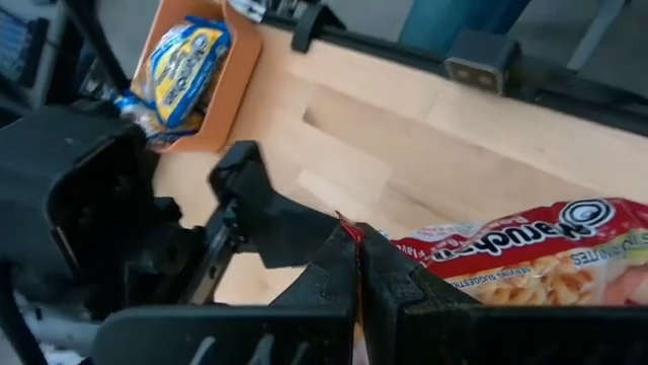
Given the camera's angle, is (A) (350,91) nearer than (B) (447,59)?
No

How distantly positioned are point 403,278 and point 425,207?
0.24m

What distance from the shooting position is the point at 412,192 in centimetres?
30.2

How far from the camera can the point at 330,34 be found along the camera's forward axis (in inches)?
14.96

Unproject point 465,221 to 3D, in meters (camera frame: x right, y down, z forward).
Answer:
(0.116, 0.030, 0.274)

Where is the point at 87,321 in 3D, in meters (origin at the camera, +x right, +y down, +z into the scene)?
(-0.093, 0.053, 0.127)

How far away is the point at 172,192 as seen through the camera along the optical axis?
1.690 feet

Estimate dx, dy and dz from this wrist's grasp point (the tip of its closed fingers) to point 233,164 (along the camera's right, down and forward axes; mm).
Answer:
(-59, -30, 65)

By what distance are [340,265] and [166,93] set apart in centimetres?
39.7

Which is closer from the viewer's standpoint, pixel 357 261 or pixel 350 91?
pixel 357 261

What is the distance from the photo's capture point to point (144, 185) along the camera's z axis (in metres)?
0.14

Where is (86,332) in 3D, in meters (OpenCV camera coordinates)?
(-0.096, 0.058, 0.129)

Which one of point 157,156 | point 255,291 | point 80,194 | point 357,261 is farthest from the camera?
point 157,156

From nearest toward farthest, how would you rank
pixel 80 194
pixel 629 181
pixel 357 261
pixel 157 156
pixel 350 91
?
1. pixel 357 261
2. pixel 80 194
3. pixel 629 181
4. pixel 350 91
5. pixel 157 156

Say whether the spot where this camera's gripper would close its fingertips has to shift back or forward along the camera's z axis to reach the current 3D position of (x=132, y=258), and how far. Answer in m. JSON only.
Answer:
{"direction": "forward", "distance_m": 0.023}

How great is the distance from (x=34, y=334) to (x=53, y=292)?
27 mm

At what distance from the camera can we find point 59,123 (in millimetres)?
122

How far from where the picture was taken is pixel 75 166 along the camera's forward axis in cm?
10.9

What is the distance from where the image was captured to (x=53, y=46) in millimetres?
704

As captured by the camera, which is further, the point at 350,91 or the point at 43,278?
the point at 350,91

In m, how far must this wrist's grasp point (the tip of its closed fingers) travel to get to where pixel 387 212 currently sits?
0.21

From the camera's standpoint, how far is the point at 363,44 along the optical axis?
0.35 meters

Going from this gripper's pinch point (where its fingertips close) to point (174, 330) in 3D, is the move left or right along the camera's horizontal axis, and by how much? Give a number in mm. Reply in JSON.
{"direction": "left", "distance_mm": 27}

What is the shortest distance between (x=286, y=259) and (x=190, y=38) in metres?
0.34

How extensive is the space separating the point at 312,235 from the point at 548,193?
19.4cm

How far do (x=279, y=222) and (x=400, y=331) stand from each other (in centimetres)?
10.7

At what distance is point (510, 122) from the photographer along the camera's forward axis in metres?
0.26
